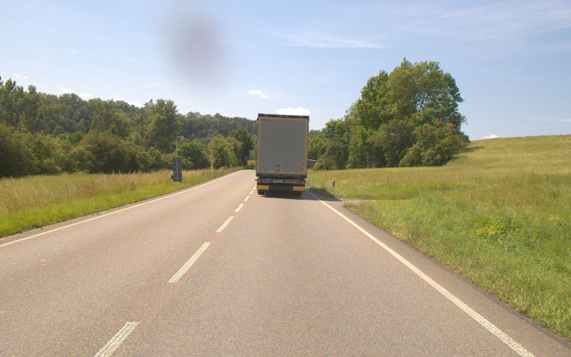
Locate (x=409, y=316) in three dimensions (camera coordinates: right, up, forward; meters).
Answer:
(1.31, -1.39, 6.22)

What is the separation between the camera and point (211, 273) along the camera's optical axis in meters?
8.47

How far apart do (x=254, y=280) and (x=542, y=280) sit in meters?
3.92

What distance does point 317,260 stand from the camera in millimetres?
9806

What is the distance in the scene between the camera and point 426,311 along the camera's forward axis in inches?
257

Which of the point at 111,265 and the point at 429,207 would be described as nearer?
the point at 111,265

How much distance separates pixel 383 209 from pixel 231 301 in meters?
15.1

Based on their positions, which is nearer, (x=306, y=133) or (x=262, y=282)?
(x=262, y=282)

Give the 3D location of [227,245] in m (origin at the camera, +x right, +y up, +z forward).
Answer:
(-1.13, -1.24, 11.59)

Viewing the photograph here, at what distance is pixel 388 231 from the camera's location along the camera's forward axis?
15.1 m

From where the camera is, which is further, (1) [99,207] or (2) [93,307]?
(1) [99,207]

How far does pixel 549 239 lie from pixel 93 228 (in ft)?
33.3

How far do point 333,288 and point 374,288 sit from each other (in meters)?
0.54

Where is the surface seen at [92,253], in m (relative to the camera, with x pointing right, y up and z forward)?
(-3.28, -1.22, 10.11)

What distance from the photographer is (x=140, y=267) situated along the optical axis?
29.3 feet

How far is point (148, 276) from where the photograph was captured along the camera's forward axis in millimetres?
8173

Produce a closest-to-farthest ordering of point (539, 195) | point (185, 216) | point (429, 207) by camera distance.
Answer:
point (185, 216) < point (429, 207) < point (539, 195)

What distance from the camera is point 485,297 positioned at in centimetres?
716

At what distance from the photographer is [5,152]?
2555 inches

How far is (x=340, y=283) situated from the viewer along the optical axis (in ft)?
25.9

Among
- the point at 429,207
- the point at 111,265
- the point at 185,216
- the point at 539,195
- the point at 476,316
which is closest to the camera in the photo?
the point at 476,316

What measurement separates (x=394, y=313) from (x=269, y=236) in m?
7.18

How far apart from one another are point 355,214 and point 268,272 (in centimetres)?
1166
